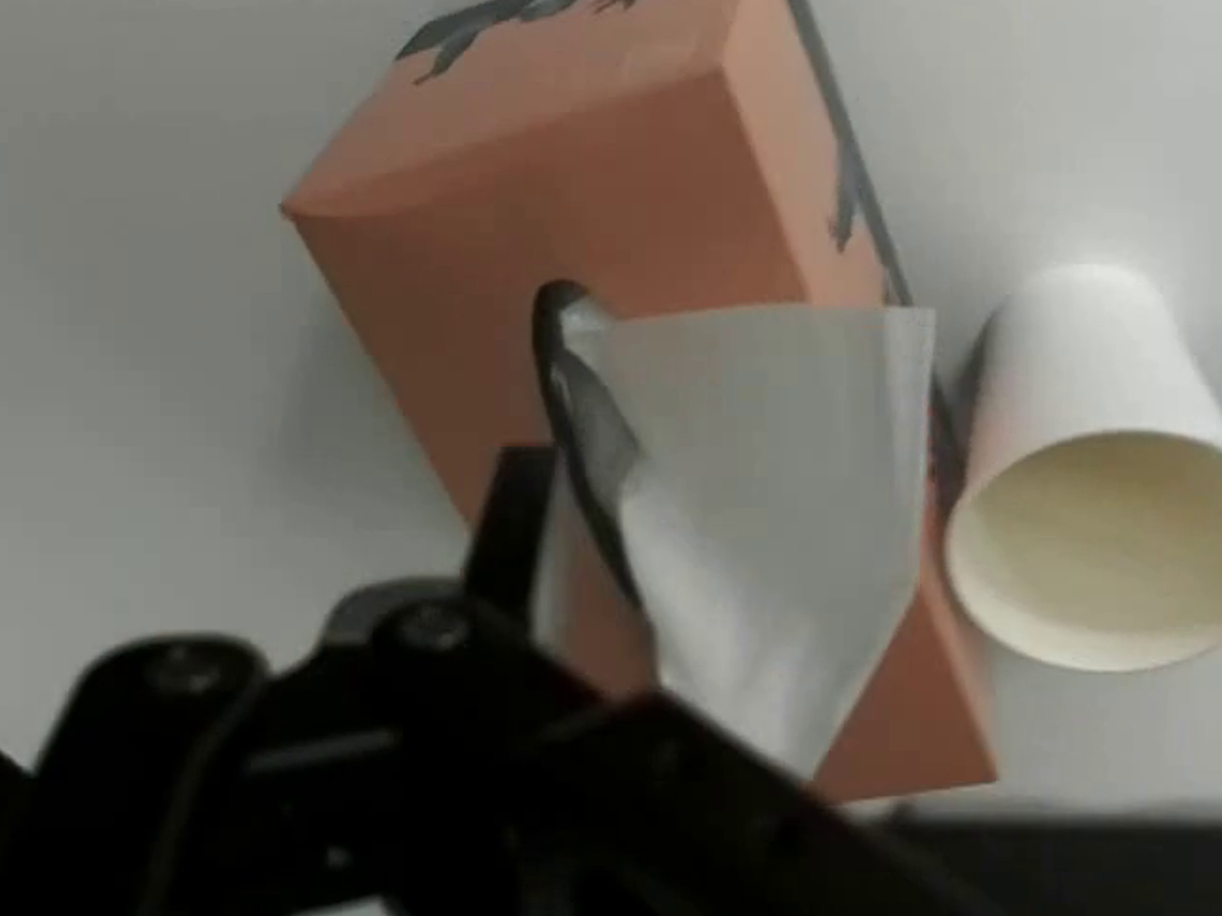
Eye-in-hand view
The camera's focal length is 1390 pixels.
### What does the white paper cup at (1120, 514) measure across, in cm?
8.5 cm.

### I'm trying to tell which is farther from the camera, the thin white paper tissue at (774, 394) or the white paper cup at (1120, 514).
The white paper cup.

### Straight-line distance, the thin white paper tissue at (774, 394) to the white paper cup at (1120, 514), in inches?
6.3 in.

